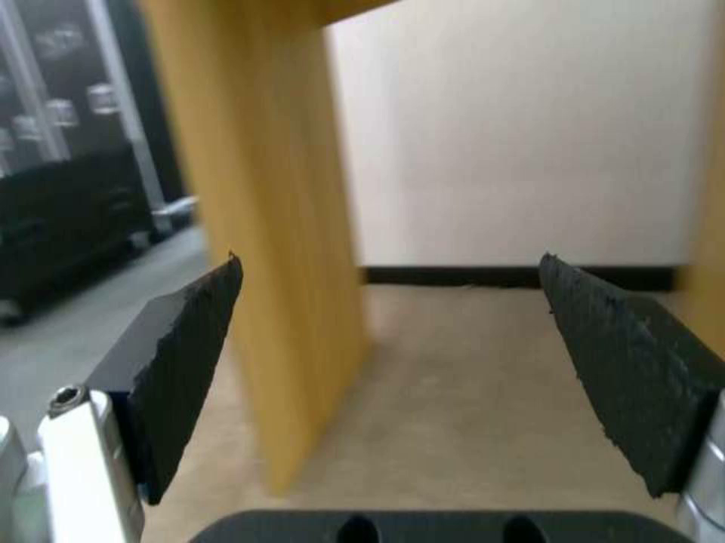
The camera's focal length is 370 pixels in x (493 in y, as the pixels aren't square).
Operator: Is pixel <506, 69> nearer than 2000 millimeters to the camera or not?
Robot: yes
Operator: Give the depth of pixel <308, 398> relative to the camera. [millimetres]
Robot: 745 millimeters
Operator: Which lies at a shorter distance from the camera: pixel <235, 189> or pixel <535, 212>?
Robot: pixel <235, 189>
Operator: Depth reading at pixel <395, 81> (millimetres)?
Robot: 1001 millimeters
